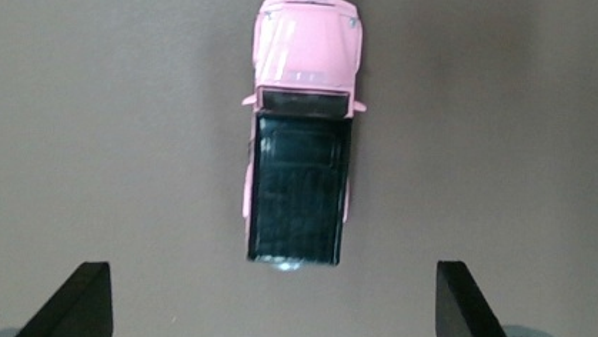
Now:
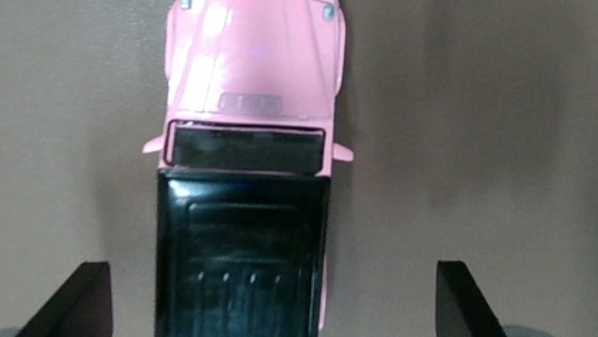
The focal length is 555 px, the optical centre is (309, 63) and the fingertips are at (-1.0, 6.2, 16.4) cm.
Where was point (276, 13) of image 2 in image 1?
[320, 23]
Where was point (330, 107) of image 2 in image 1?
[352, 80]
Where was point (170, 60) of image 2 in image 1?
[257, 50]
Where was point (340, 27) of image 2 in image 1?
[359, 32]
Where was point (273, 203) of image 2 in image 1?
[319, 132]
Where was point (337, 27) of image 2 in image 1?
[357, 32]
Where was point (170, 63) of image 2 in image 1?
[258, 52]
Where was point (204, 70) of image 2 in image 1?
[278, 56]
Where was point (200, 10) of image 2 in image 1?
[275, 21]
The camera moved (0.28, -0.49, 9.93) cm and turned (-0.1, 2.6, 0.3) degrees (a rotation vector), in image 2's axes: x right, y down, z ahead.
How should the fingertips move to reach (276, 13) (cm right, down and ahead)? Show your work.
Same point in image 1: (320, 23)
Lens distortion: small
Without the rotation = (320, 23) rotated by (0.1, -2.6, -0.3) degrees = (295, 22)
Parallax in x = 295 - 276 = 19 px
Pixels from centre = 295 - 309 = -14 px
Depth = (focal length * move right - pixels from centre * move ahead) / parallax = (555 * 0.28 - (-14) * 9.93) / 19 = (155.4 - (-139.02)) / 19 = 294.42 / 19 = 15.5 cm
Right of the camera = (x - centre x) * depth / focal length = (276 - 309) * 15.5 / 555 = -0.9 cm
Down from the camera = (y - centre y) * depth / focal length = (13 - 63) * 15.5 / 555 = -1.4 cm
Offset = (right, down, depth) - fingertips = (-0.9, -1.4, 15.5) - (-1.0, 6.2, 16.4) = (0.1, -7.6, -0.9) cm
Between the fingers? no
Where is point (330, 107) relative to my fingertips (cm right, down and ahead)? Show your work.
Same point in image 1: (352, 80)
Lens distortion: small
Without the rotation = (352, 80) rotated by (0.1, -2.6, -0.3) degrees = (327, 79)
Parallax in y = 79 - 107 = -28 px
Pixels from centre = 79 - 63 = 16 px
Depth = (focal length * move down - pixels from centre * move ahead) / parallax = (555 * (-0.49) - 16 * 9.93) / (-28) = (-271.95 - 158.88) / (-28) = -430.83 / (-28) = 15.4 cm
Right of the camera = (x - centre x) * depth / focal length = (330 - 309) * 15.4 / 555 = 0.6 cm
Down from the camera = (y - centre y) * depth / focal length = (107 - 63) * 15.4 / 555 = 1.2 cm
Offset = (right, down, depth) - fingertips = (0.6, 1.2, 15.4) - (-1.0, 6.2, 16.4) = (1.6, -5.0, -1.0) cm
Between the fingers? no
